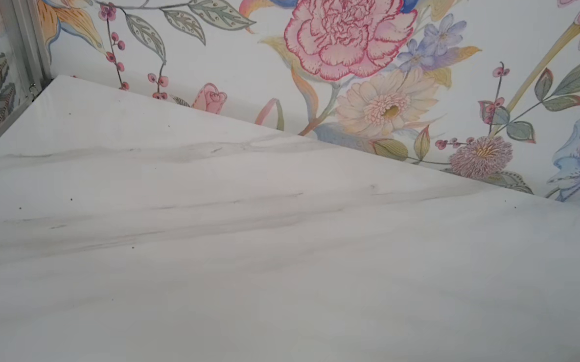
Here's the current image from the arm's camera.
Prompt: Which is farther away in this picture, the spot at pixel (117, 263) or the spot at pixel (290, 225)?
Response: That's the spot at pixel (290, 225).

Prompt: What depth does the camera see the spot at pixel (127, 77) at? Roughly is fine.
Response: Roughly 0.50 metres.

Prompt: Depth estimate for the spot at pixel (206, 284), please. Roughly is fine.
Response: Looks like 0.32 metres.

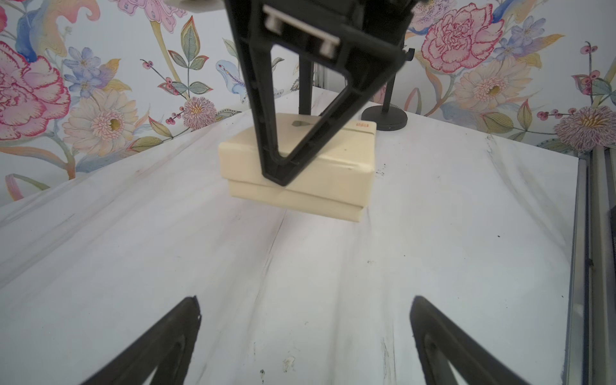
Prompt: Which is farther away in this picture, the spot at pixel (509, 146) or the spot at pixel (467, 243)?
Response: That's the spot at pixel (509, 146).

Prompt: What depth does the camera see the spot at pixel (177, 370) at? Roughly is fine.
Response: Roughly 0.08 metres.

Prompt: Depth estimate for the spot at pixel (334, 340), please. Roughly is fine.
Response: Looks like 0.21 metres.

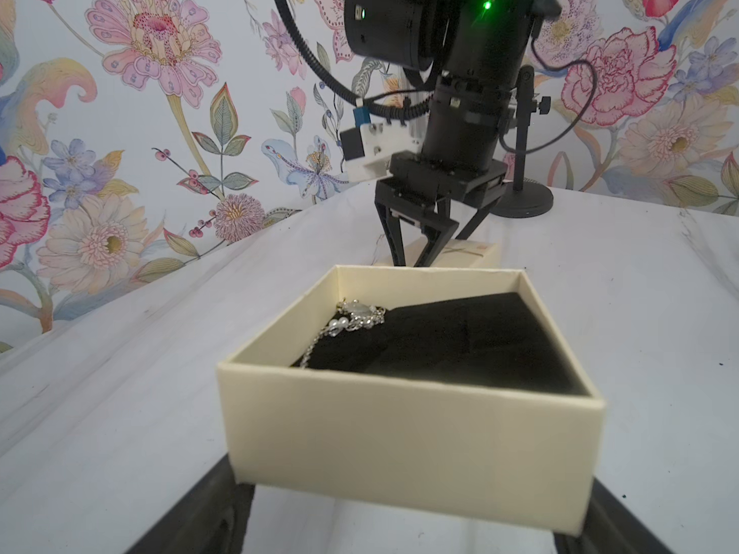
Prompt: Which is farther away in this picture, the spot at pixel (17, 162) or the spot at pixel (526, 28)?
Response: That's the spot at pixel (17, 162).

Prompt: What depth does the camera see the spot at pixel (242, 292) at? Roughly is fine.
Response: Roughly 0.48 metres.

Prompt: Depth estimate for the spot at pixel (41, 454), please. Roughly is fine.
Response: Looks like 0.32 metres.

